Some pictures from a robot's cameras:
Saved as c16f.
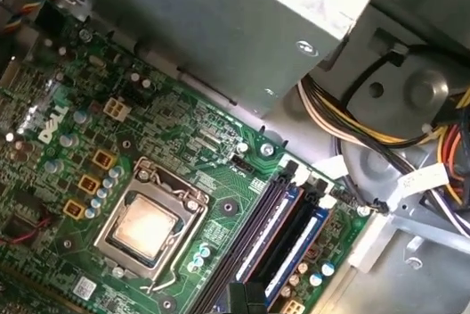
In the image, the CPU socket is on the left.
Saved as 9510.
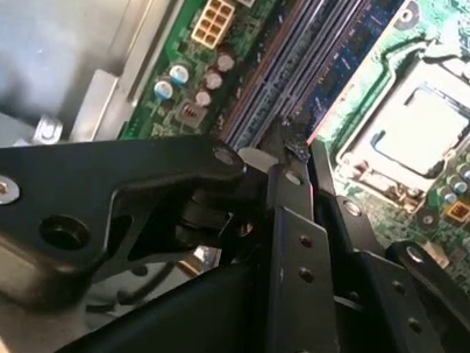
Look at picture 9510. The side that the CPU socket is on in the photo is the right.
